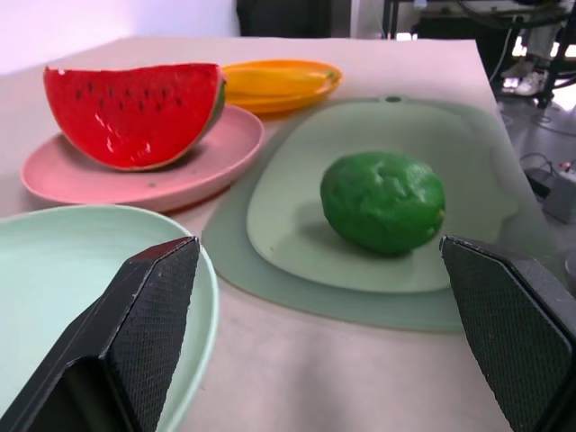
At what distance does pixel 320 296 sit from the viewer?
181 mm

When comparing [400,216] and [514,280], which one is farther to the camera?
[400,216]

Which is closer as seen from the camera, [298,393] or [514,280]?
[514,280]

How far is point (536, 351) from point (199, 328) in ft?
0.416

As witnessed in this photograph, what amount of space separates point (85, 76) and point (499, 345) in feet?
1.089

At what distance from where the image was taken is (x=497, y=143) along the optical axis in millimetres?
304

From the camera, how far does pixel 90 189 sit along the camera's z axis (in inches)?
10.81

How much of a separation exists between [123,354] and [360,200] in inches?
5.37

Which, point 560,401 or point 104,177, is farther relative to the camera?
point 104,177

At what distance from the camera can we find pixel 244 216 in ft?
0.785

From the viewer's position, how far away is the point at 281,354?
15.8cm

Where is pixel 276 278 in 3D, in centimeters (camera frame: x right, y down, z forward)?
(-0.6, 3.2, 19.2)

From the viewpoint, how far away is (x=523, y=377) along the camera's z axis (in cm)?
6.7

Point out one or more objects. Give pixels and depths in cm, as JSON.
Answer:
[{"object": "green fruit", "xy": [382, 201], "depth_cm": 17.2}]

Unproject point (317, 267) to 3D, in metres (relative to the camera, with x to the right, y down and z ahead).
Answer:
(0.016, 0.027, 0.196)

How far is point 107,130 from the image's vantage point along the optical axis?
290 millimetres

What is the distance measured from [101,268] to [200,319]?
80 mm

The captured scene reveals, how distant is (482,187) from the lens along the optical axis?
24.8 cm
